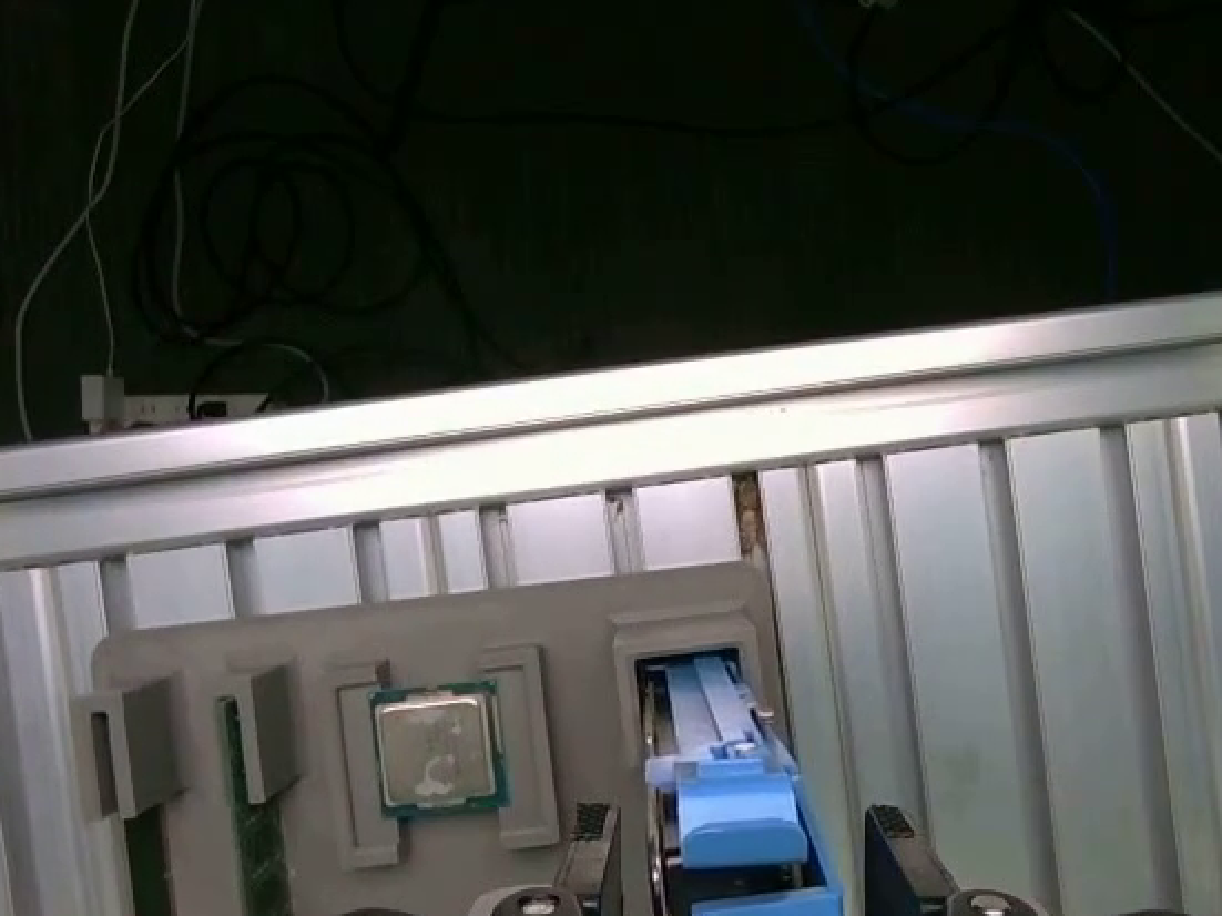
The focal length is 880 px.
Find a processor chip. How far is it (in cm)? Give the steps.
Position in the image: (440, 746)
Edges: (432, 688), (445, 813)
Span in the image = √((445 - 432)² + (813 - 688)²) = 126 px
Physical span ≈ 3.7 cm
Depth = focal length · physical span / span in the image = 880 · 3.7 / 126 = 25.8 cm
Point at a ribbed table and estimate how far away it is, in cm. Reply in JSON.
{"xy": [1045, 579], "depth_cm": 28.1}
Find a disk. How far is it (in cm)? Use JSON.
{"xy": [732, 812], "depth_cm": 12.1}
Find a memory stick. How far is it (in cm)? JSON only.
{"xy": [262, 846], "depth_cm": 25.0}
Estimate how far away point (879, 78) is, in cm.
112.4
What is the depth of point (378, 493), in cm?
27.3
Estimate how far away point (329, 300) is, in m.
1.11
